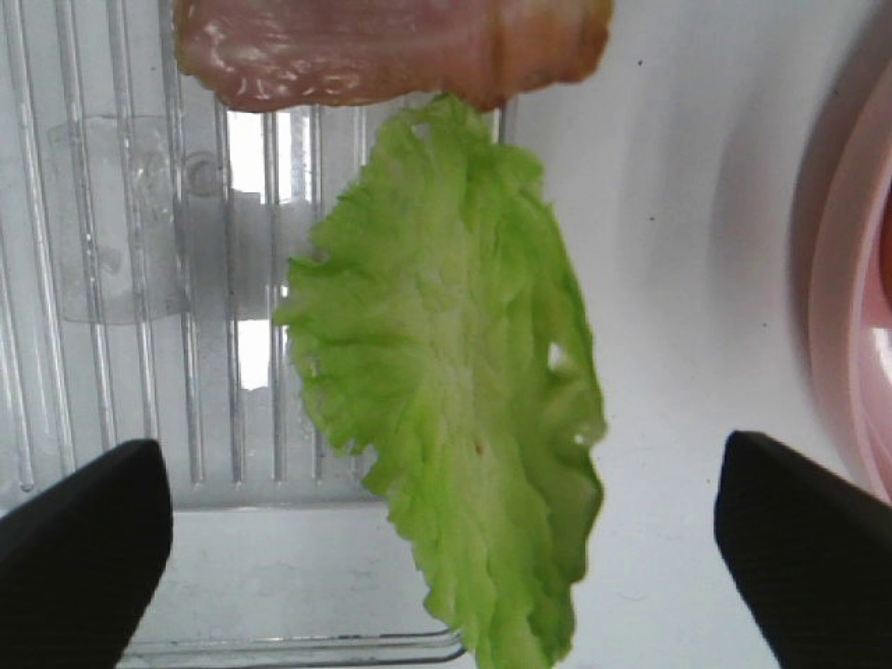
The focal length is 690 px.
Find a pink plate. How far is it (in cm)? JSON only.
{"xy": [850, 312], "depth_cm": 16.9}
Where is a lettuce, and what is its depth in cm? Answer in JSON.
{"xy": [432, 314], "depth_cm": 15.8}
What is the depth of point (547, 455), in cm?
10.2
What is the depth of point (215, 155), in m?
0.168
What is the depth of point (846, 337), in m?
0.171
